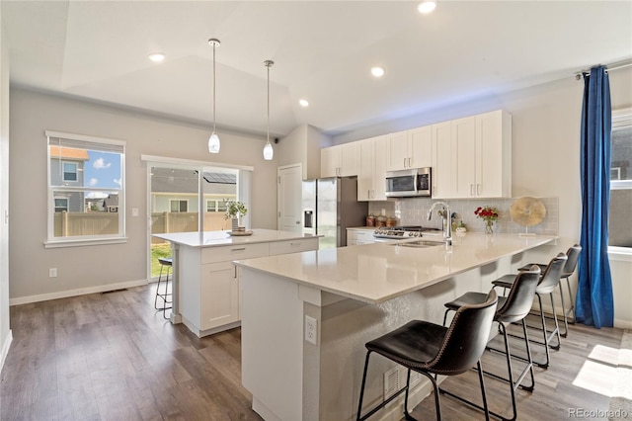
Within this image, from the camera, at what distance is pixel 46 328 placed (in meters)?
3.11

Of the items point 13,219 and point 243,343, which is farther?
point 13,219

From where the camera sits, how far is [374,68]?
3.98 m

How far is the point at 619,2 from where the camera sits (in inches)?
98.8

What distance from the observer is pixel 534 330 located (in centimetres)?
310

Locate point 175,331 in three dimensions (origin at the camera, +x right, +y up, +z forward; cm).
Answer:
(-139, -120, 306)

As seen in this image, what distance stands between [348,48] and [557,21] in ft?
6.69

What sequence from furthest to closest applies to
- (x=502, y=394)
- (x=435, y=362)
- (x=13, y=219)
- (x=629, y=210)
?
(x=13, y=219), (x=629, y=210), (x=502, y=394), (x=435, y=362)

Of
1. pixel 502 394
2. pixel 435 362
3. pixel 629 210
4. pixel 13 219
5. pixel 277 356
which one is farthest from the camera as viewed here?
pixel 13 219

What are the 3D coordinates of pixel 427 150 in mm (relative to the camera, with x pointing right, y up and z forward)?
(1560, 839, 4340)

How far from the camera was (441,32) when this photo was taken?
3.20 m

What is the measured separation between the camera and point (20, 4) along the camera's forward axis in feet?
7.86

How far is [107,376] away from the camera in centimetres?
225

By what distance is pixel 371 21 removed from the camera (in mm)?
3178

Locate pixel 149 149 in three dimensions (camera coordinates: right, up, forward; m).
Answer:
(-2.63, 0.96, 4.88)

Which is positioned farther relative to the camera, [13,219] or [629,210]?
[13,219]

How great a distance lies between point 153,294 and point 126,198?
5.05ft

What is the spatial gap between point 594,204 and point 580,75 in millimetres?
1391

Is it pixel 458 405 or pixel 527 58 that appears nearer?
pixel 458 405

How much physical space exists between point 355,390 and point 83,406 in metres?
1.70

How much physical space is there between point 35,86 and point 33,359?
326 centimetres

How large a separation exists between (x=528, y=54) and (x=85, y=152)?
5689mm

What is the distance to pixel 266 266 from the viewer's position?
1.75m
